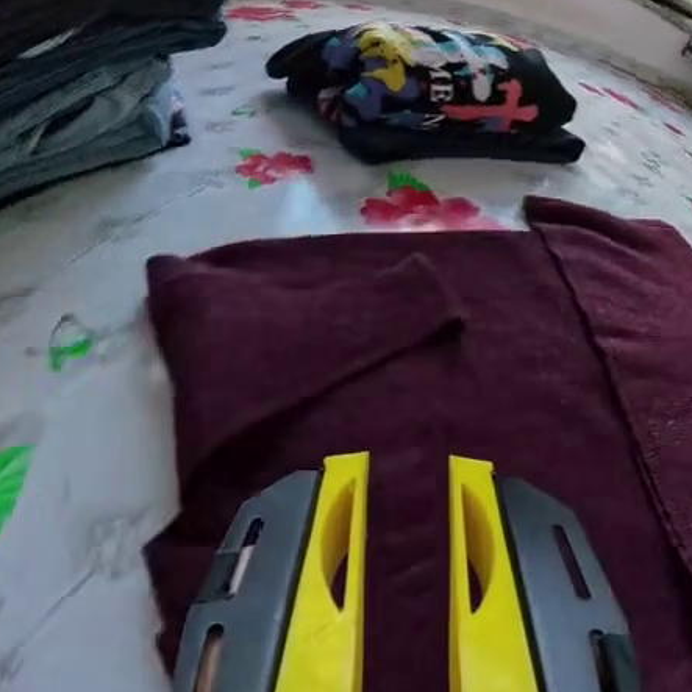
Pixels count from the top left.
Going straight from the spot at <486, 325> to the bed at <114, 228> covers 32.4 cm.
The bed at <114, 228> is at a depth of 36.8 cm.
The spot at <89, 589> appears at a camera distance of 18.5 cm.
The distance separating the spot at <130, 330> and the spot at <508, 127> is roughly 48.3 cm.
